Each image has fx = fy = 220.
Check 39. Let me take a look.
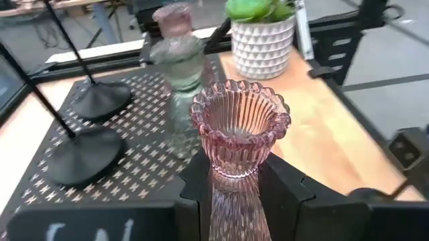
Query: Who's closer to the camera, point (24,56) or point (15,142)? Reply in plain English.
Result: Should be point (15,142).
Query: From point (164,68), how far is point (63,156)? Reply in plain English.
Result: That's roughly 5.3 inches.
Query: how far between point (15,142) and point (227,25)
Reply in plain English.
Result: The distance is about 21.4 inches.
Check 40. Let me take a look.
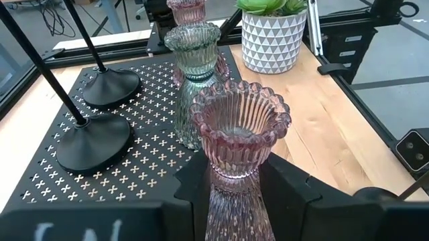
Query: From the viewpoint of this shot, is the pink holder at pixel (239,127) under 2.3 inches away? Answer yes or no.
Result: No.
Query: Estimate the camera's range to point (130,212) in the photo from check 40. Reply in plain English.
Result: Roughly 1.4 inches from the viewpoint.
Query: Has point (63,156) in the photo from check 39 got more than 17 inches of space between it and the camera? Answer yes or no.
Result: No.
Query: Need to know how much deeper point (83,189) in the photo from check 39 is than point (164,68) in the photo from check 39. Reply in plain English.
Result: Around 1.3 inches deeper.
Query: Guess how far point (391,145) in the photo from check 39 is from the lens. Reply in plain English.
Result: 12.3 inches from the camera.
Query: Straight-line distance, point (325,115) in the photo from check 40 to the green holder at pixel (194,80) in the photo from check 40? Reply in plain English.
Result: About 12.4 inches.
